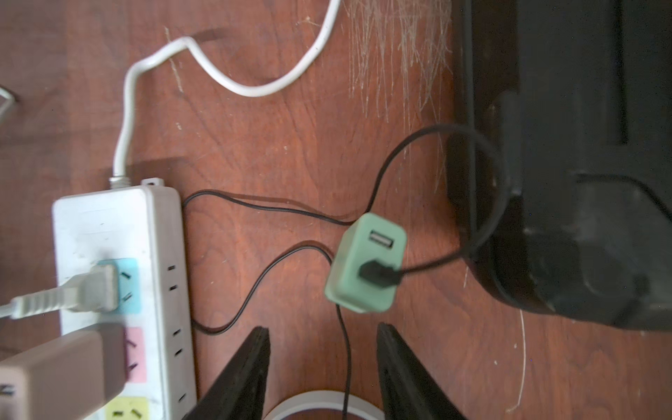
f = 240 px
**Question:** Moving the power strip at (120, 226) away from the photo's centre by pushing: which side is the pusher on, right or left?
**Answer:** right

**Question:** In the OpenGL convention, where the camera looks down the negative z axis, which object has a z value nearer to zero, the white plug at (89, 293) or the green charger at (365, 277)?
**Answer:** the green charger

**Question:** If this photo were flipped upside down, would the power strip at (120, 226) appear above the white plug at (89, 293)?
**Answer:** no

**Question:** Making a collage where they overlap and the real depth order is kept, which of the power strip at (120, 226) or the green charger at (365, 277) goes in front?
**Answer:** the green charger

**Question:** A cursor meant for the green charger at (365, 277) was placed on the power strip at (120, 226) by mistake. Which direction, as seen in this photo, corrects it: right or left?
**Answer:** right

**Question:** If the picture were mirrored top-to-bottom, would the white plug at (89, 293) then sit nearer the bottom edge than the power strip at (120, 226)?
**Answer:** no

